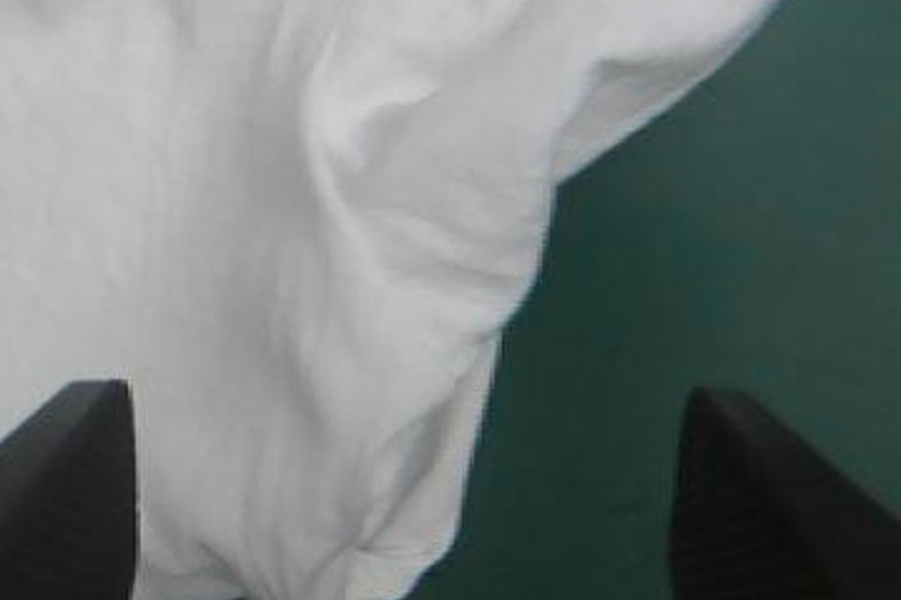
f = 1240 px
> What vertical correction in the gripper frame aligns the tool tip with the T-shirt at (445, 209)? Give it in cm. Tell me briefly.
Move the gripper 2.6cm down.
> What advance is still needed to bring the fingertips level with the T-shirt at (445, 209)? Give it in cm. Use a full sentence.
Depth-wise, along the approach, the T-shirt at (445, 209) lies in front of the fingers by 12.3cm.
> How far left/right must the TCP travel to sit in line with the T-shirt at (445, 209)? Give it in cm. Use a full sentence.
Relative to the jaws, the side-to-side position of the T-shirt at (445, 209) is 0.9cm right.
